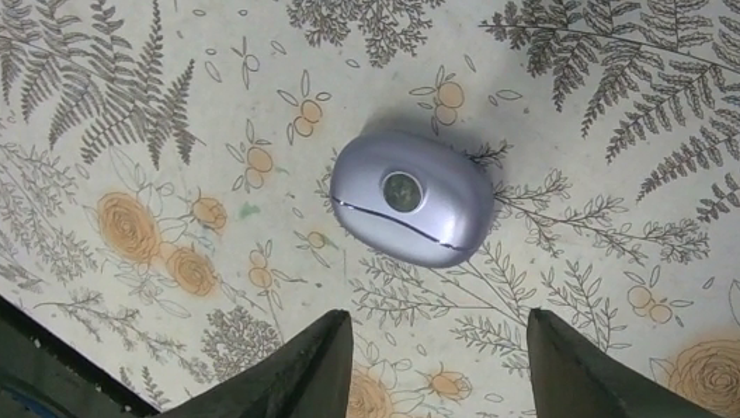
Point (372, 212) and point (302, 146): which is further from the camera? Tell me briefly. Point (302, 146) is further away.
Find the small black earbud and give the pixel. I can't spot any small black earbud.
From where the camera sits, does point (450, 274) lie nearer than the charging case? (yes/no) No
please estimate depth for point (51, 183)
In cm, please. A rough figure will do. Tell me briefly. Around 34 cm.
